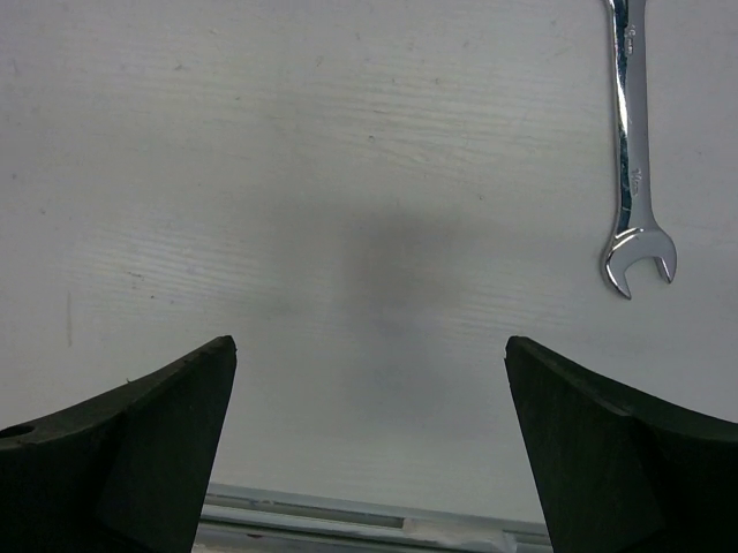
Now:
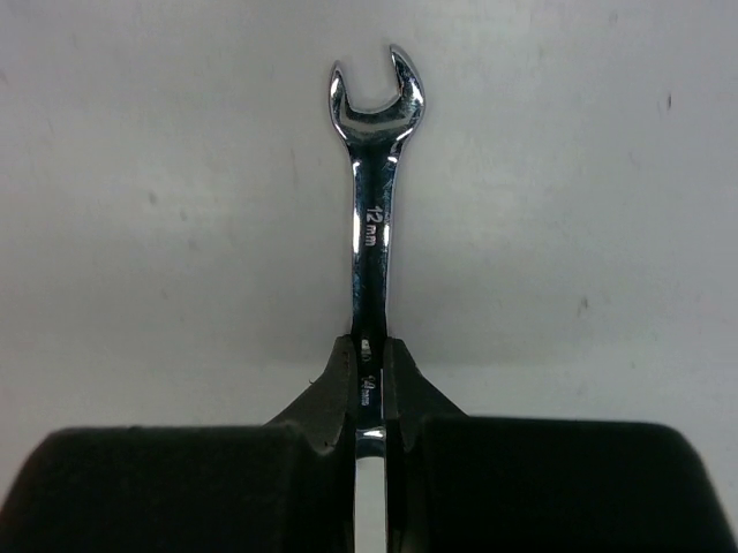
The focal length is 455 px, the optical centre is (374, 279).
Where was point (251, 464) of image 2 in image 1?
on the gripper
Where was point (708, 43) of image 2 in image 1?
out of view
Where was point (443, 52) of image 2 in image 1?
out of view
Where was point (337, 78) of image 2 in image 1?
out of view
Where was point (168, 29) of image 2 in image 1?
out of view
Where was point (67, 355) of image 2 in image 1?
out of view
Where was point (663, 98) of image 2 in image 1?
out of view
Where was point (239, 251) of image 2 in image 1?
out of view
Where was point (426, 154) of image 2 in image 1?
out of view
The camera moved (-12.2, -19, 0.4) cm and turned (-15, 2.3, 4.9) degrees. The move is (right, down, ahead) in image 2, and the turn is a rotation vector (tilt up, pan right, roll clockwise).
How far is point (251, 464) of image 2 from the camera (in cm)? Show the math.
In image 1: it moves with the camera, so can't triangulate
Depth ≈ 3.3 cm
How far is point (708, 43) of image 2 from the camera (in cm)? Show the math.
In image 1: out of view, so can't triangulate
Depth ≈ 11.6 cm
